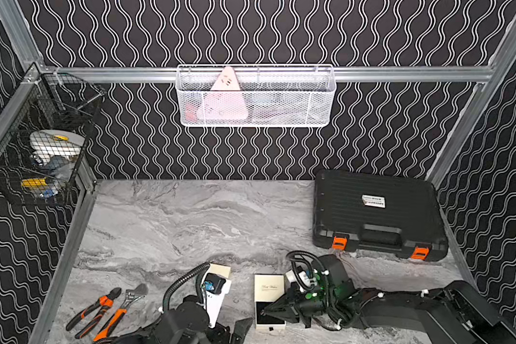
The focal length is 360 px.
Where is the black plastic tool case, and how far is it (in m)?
(352, 212), 1.065 m
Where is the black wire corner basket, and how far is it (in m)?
(36, 155), 0.846 m
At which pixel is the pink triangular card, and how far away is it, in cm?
(226, 101), 87.8 cm
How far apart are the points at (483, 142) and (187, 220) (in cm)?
88.7
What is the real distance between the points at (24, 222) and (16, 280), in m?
0.146
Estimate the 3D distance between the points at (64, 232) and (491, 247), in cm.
124.9
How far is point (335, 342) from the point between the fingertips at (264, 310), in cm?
19.4
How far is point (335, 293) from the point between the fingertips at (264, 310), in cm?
20.5
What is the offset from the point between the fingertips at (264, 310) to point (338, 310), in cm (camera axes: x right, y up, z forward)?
14.2, 3.9, -15.1
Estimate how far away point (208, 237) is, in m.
1.082
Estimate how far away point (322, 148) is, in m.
1.166
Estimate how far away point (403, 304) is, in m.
0.576
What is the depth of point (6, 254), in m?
0.841
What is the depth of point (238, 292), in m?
0.974
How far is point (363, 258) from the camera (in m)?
1.044
